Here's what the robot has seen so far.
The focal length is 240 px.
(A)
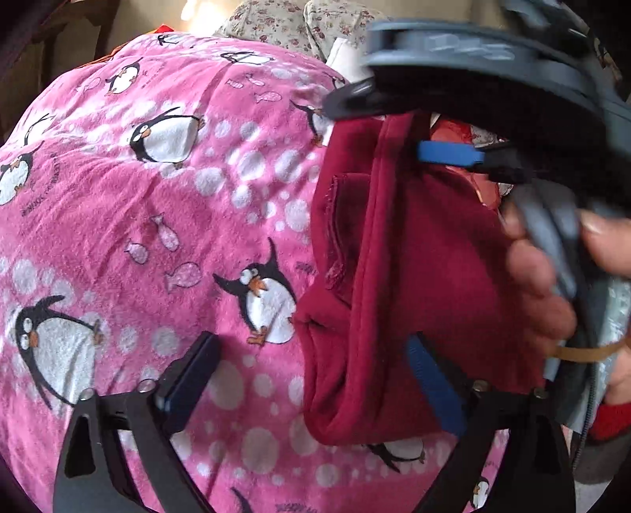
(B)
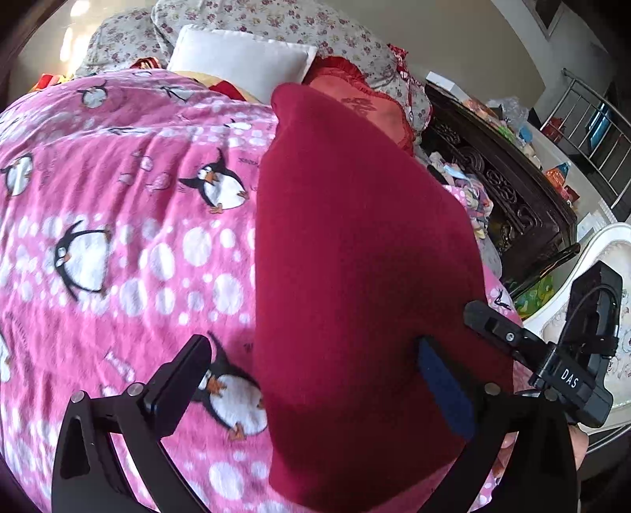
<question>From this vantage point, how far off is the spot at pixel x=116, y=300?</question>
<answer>0.105m</answer>
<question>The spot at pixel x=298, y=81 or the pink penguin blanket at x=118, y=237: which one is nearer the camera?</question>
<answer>the pink penguin blanket at x=118, y=237</answer>
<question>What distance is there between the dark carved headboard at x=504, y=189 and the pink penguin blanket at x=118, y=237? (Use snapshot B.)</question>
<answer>1.033m</answer>
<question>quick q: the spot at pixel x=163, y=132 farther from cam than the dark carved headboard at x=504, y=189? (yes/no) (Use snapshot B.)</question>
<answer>no</answer>
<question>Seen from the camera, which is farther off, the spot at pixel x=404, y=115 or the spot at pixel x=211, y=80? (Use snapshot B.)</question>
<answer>the spot at pixel x=404, y=115</answer>
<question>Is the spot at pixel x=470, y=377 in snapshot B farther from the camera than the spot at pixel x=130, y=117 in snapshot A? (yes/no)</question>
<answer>no</answer>
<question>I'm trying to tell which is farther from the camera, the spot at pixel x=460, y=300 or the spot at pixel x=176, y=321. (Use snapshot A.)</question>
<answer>the spot at pixel x=460, y=300</answer>
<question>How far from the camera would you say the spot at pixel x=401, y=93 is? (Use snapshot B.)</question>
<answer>0.694m</answer>
